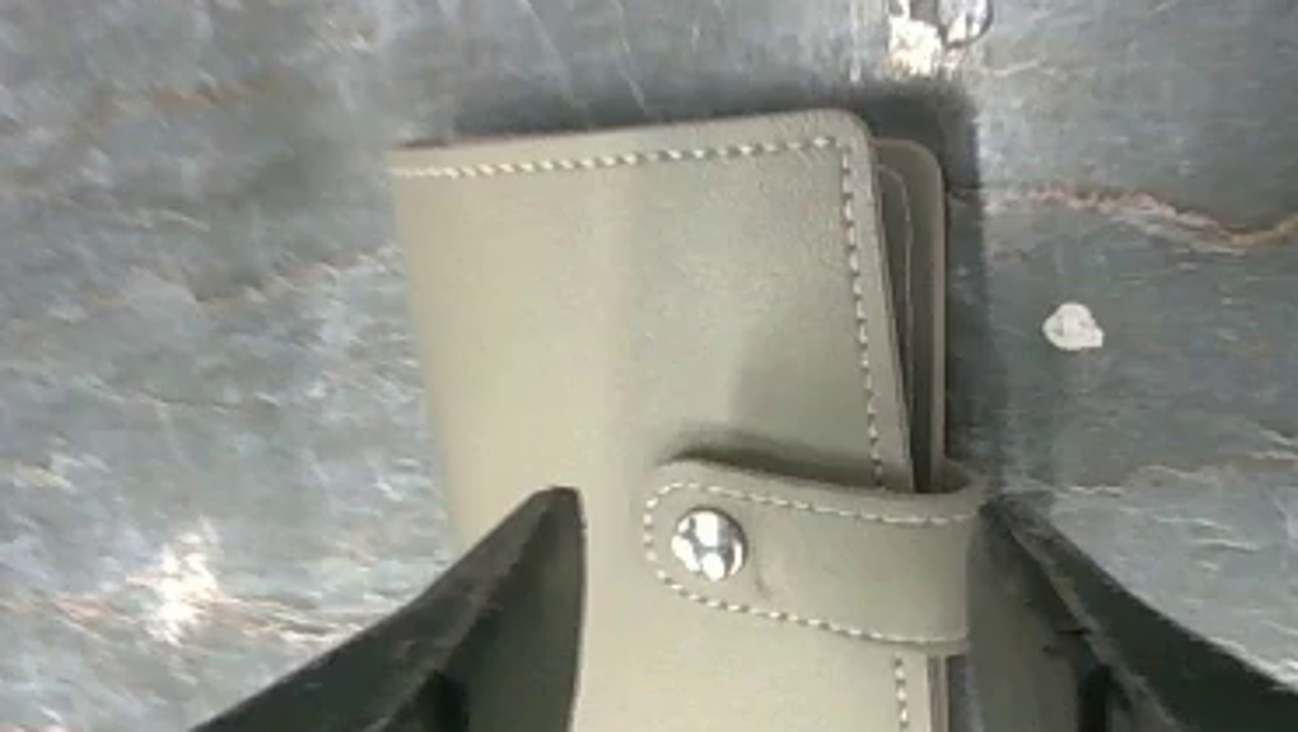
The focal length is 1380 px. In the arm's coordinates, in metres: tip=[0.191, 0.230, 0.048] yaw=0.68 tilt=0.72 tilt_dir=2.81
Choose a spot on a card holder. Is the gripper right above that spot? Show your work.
Card holder: at (676, 323)
Spot straight below the gripper: (845, 465)
Gap right in the image ≈ -0.022 m
Gap up in the image ≈ 0.015 m
Image right, in the arm's axes = (cos(yaw), sin(yaw)) = (cos(0.68), sin(0.68)) = (0.778, 0.629)
Image up, in the arm's axes = (-sin(yaw), cos(yaw)) = (-0.629, 0.778)
Move = gap right * image right + gap up * image up = -0.022 * (0.778, 0.629) + 0.015 * (-0.629, 0.778) = (-0.027, -0.002) m
New position = tip + move = (0.191, 0.230) + (-0.027, -0.002) = (0.164, 0.228) m
Length of the move = sqrt((-0.027)^2 + (-0.002)^2) = 0.027 m
Lined up (within 0.02 m)? 0.027 >= 0.02, so no
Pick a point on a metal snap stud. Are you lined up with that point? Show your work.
Metal snap stud: at (708, 537)
Spot straight below the gripper: (845, 465)
Gap right in the image ≈ -0.016 m
Gap up in the image ≈ -0.010 m
Image right, in the arm's axes = (cos(yaw), sin(yaw)) = (cos(0.68), sin(0.68)) = (0.778, 0.629)
Image up, in the arm's axes = (-sin(yaw), cos(yaw)) = (-0.629, 0.778)
Move = gap right * image right + gap up * image up = -0.016 * (0.778, 0.629) + (-0.010) * (-0.629, 0.778) = (-0.006, -0.018) m
New position = tip + move = (0.191, 0.230) + (-0.006, -0.018) = (0.185, 0.212) m
Length of the move = sqrt((-0.006)^2 + (-0.018)^2) = 0.019 m
Lined up (within 0.02 m)? 0.019 < 0.02, so yes
